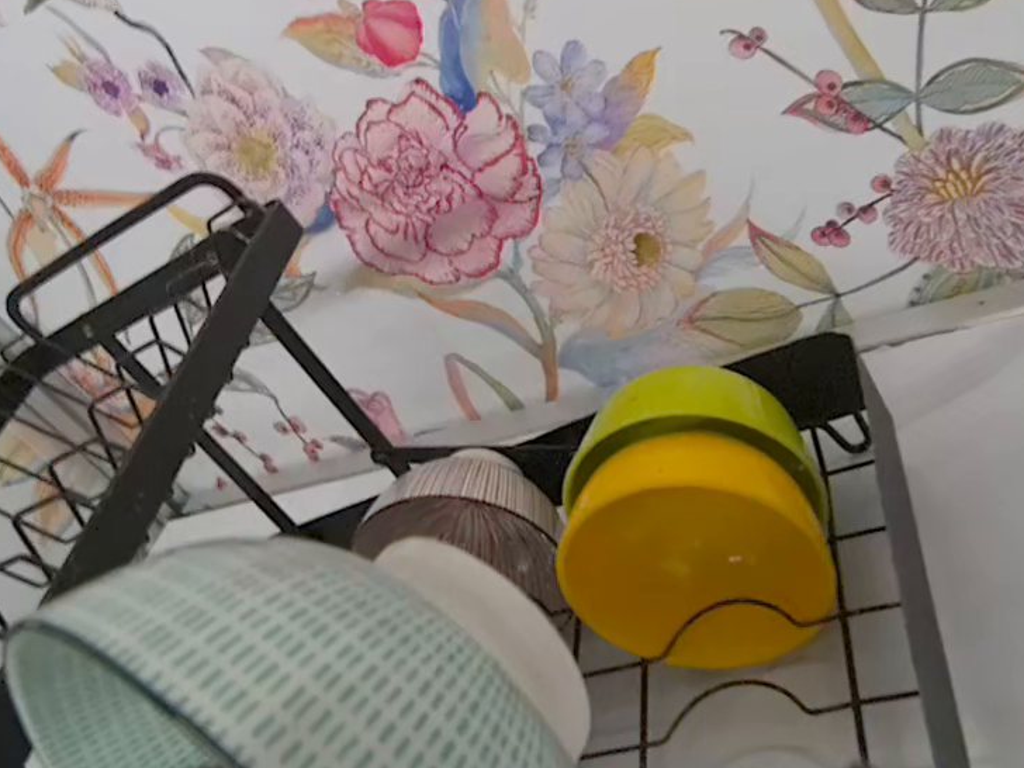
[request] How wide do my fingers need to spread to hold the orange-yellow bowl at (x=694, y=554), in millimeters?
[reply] roughly 107 millimeters
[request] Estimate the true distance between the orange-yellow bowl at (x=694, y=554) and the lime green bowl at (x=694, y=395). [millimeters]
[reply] roughly 67 millimeters
